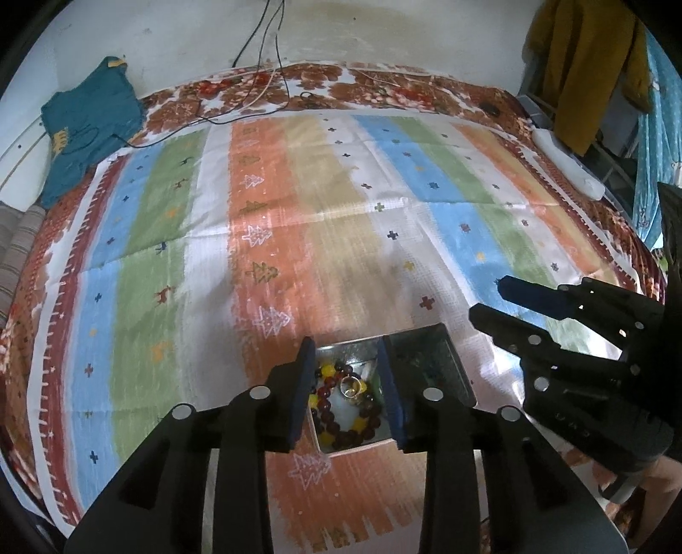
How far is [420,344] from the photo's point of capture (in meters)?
0.26

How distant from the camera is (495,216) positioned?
1.460 feet

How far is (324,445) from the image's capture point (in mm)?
210

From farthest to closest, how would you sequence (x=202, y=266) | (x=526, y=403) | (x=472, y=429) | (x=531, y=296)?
(x=202, y=266), (x=531, y=296), (x=526, y=403), (x=472, y=429)

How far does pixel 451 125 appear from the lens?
68.4 cm

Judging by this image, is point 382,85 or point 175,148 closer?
point 175,148

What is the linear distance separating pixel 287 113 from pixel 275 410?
0.71 metres

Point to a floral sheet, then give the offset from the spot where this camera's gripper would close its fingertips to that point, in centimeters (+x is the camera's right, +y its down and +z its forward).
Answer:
(384, 85), offset (13.5, -71.7, 59.2)

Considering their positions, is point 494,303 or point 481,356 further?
point 494,303

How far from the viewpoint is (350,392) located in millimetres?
247

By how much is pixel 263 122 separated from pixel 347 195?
1.126 feet

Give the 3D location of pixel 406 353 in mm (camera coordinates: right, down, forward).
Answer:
(64, 76, 264)

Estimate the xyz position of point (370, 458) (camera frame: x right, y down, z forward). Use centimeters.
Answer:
(2.3, 16.9, 20.7)

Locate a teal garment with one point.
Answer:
(85, 124)

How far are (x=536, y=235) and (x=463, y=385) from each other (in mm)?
425

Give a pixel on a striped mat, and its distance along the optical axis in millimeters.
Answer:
[264, 205], 383 millimeters

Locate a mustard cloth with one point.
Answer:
(588,64)

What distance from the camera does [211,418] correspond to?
65mm

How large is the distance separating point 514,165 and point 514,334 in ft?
2.49

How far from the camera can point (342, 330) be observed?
290 mm

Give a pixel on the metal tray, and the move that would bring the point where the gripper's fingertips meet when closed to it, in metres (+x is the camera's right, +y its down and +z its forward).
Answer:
(443, 341), offset (0.094, 0.023, 0.102)

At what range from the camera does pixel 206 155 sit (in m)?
0.44
